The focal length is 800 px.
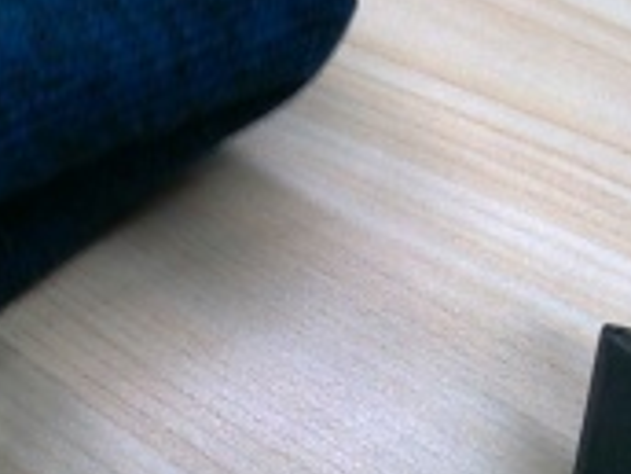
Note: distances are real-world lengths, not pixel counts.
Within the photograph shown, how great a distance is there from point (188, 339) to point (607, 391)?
54mm

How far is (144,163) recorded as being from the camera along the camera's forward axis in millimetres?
122

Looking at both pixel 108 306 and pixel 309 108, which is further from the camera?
pixel 309 108

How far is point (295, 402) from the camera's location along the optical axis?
109mm

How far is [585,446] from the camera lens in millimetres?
97

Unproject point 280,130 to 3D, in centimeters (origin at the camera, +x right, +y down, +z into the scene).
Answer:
(-0.6, -1.8, 13.5)

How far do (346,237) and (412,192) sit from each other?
14 millimetres

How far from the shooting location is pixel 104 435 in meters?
0.102

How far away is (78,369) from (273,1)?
0.059 metres

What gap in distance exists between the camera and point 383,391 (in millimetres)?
112

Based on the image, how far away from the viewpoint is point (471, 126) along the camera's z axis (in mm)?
141

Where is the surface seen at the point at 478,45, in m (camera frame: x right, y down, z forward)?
(0.028, -0.034, 0.152)

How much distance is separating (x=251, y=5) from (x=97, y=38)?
23 millimetres

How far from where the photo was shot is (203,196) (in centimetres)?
12.6

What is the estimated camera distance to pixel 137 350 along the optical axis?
11.0 centimetres

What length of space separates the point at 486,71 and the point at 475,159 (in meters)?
0.020

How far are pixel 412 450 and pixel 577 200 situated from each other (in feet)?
0.169

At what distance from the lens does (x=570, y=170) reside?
138 millimetres

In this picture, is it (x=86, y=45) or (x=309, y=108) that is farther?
(x=309, y=108)

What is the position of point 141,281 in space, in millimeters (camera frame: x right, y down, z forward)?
(-26, 6, 116)

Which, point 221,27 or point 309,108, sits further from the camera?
point 309,108
